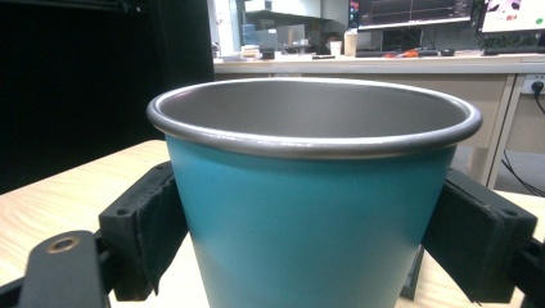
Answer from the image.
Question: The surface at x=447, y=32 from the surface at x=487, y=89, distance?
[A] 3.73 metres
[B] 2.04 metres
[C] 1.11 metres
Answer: [B]

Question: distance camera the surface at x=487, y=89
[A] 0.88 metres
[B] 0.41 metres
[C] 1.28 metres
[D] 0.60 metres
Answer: [C]

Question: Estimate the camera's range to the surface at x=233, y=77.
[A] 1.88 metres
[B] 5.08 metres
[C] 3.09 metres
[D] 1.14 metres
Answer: [A]

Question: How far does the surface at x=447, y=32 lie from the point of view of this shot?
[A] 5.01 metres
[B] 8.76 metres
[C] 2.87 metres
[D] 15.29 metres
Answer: [C]

